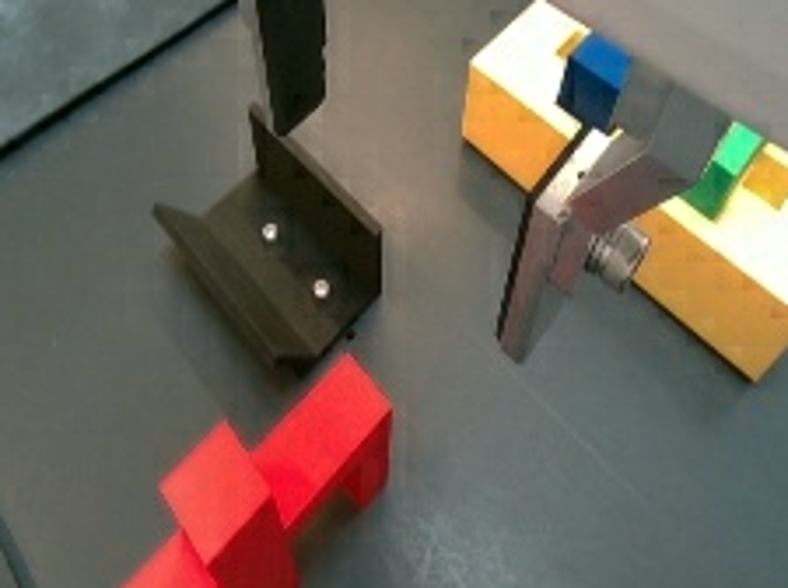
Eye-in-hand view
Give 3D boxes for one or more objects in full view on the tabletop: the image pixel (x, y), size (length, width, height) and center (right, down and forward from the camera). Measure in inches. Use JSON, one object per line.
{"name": "black metal bracket", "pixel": [288, 257], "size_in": [4.7, 3.4, 1.8], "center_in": [-3.1, -0.7, 13.5]}

